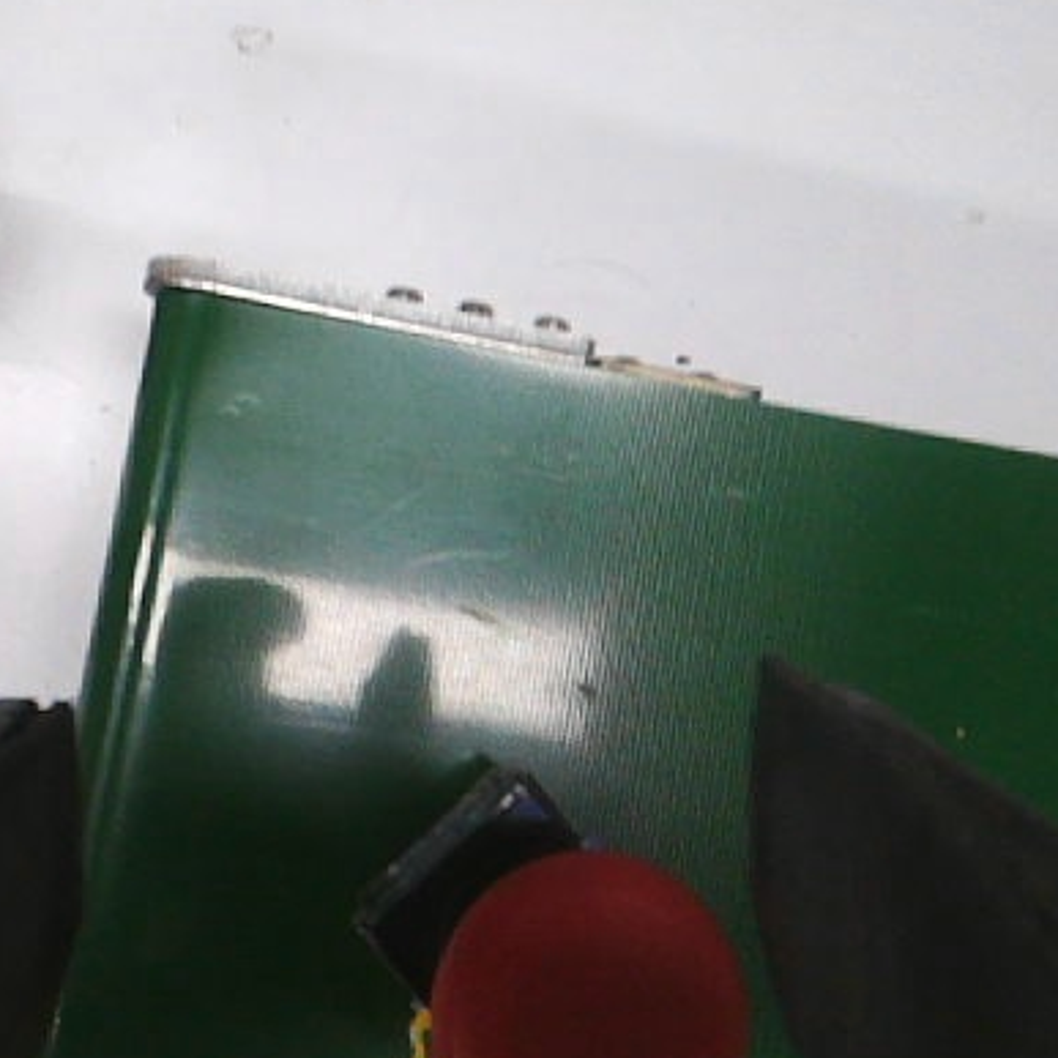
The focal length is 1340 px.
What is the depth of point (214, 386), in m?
0.234
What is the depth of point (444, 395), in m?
0.240
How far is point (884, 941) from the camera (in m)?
0.096
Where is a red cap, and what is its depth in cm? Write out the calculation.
Position in the image: (589, 1001)
Edge pixels: (433, 1018), (747, 1018)
Size in the image = 747 − 433 = 314 px
Actual size ≈ 4.0 cm
Depth = focal length × actual size ÷ size in the image = 1340 × 4.0 ÷ 314 = 17.1 cm
